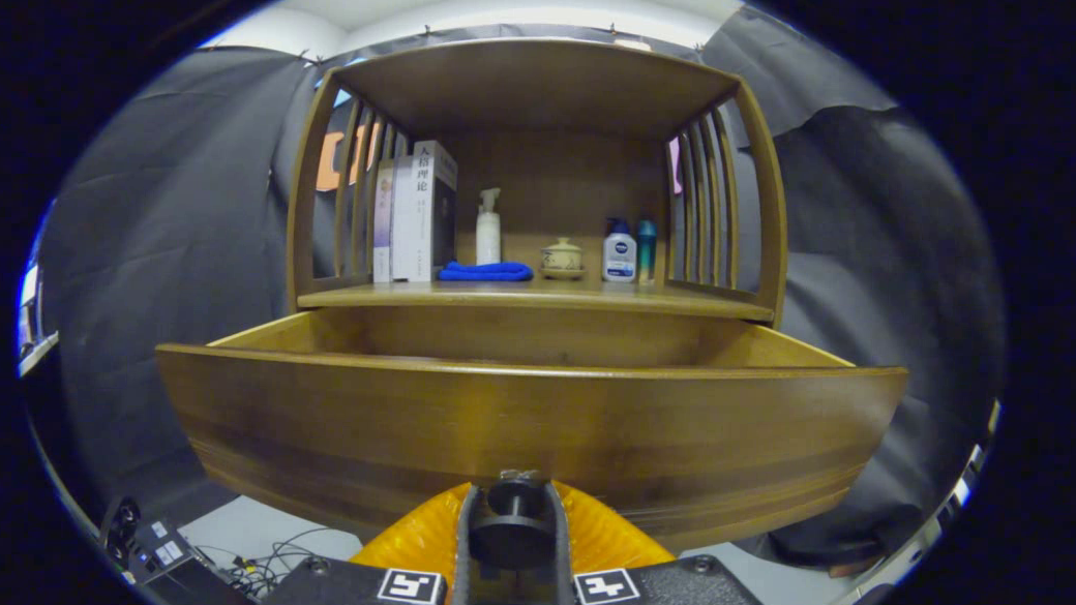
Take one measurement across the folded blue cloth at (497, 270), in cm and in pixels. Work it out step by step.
Physical span ≈ 14.2 cm
Endpoints: (440, 272), (532, 270)
Apparent span = √((532 − 440)² + (272 − 270)²) = 92 px
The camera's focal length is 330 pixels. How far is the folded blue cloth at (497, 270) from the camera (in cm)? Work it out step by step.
Depth = focal length × physical span ÷ apparent span = 330 × 14.2 ÷ 92 = 50.9 cm
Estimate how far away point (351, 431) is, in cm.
13.7
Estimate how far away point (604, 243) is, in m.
0.585
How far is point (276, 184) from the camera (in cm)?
81.4
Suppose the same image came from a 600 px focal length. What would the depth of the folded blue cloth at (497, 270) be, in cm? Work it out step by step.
Depth = focal length × physical span ÷ apparent span = 600 × 14.2 ÷ 92 = 92.6 cm
